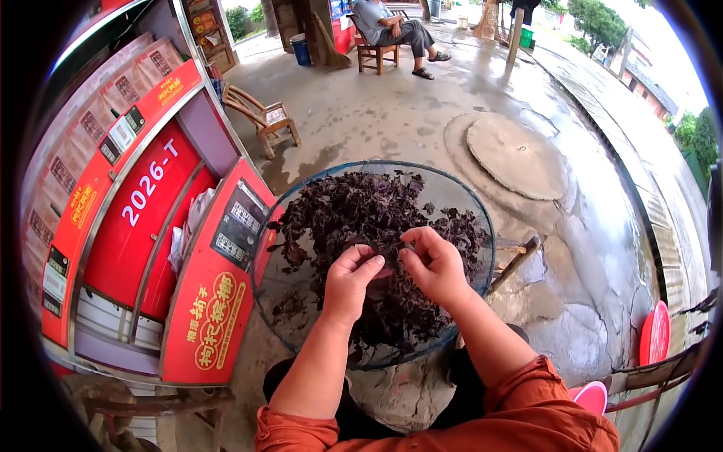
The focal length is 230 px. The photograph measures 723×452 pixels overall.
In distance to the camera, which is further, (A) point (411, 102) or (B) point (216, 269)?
(A) point (411, 102)

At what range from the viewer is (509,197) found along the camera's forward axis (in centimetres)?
117.7

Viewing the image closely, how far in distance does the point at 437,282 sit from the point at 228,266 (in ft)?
2.543

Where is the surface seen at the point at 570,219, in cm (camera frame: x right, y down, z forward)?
(127.1, 0.2, 111.1)

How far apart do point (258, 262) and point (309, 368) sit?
2.445 ft

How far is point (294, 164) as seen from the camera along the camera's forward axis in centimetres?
132.7

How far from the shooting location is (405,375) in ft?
2.443

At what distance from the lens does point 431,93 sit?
1859 mm

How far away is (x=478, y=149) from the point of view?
133.1cm

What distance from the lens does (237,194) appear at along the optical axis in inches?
31.32

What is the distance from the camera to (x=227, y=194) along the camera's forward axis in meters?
0.741

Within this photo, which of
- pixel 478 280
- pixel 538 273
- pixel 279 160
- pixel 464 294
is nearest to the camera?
pixel 464 294

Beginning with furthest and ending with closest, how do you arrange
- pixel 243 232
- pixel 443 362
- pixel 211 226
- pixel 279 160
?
pixel 279 160 > pixel 243 232 > pixel 443 362 > pixel 211 226

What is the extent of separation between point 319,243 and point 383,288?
0.229m

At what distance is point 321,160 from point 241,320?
98.2cm

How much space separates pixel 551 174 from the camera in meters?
1.222

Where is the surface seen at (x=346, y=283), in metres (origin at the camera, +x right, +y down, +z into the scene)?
(-0.039, 0.089, 0.316)

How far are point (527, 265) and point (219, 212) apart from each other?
4.574ft

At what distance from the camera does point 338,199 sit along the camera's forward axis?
625mm

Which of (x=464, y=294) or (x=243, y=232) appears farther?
(x=243, y=232)

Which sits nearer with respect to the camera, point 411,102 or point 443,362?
point 443,362

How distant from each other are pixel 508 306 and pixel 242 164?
4.266 ft

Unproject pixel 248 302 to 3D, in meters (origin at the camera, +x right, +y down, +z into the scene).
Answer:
(-0.542, 0.357, 0.851)
